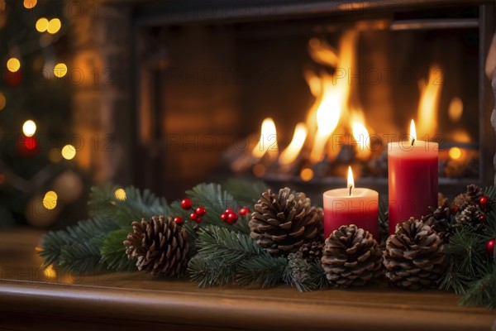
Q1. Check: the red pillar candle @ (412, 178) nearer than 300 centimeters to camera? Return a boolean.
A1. True

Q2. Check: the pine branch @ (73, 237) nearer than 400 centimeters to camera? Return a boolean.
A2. True

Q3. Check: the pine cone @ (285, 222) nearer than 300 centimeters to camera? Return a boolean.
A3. True

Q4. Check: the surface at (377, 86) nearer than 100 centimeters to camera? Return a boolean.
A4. False

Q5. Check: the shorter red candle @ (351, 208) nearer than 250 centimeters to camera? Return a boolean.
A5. True

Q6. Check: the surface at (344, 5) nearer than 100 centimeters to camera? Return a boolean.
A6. False

